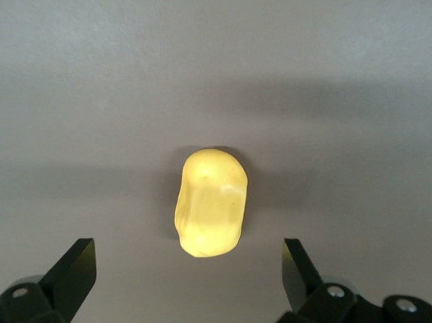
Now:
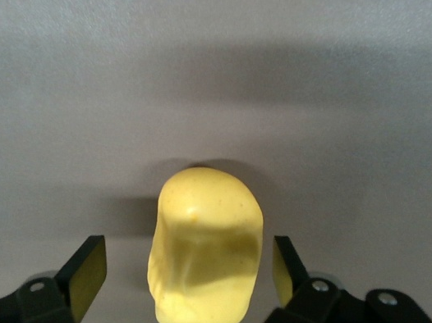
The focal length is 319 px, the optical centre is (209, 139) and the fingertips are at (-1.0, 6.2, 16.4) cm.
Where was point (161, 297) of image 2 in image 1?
[185, 226]
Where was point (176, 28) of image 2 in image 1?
[195, 65]
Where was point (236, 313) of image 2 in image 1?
[231, 237]
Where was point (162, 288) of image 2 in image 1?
[185, 221]
